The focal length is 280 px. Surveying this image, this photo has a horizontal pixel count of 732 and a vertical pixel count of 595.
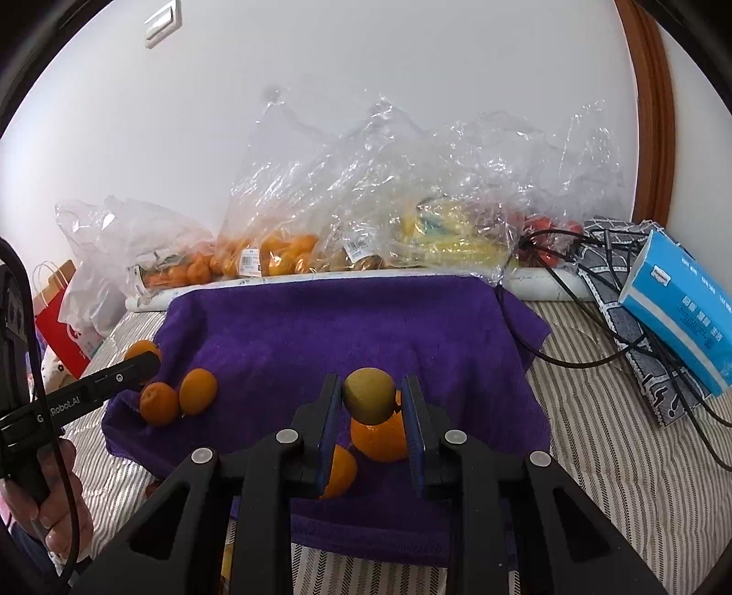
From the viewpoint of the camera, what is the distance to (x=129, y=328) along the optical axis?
1.127 feet

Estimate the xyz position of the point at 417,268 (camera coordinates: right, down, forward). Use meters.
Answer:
(0.043, -0.040, 0.257)

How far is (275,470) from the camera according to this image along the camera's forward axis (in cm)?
6.1

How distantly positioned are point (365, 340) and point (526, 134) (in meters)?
0.245

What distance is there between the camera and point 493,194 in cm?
24.6

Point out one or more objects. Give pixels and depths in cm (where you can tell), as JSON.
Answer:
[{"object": "yellow-green fruit", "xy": [369, 396], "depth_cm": 11.2}, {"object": "blue tissue pack", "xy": [682, 311]}]

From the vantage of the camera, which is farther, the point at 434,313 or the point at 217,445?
the point at 434,313

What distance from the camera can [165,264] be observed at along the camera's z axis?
14.82 inches

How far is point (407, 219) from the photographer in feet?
0.910

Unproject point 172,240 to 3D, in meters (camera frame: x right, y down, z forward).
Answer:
(-0.314, -0.113, 0.355)

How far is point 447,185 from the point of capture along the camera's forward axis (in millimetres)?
273

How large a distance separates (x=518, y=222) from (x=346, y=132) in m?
0.241

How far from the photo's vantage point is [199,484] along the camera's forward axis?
51mm

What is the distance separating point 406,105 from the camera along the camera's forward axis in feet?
0.977

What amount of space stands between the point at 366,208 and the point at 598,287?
256mm

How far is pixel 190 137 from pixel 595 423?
0.619m

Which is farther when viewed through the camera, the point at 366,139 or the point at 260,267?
the point at 260,267

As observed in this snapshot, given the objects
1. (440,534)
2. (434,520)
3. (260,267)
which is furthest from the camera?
(260,267)
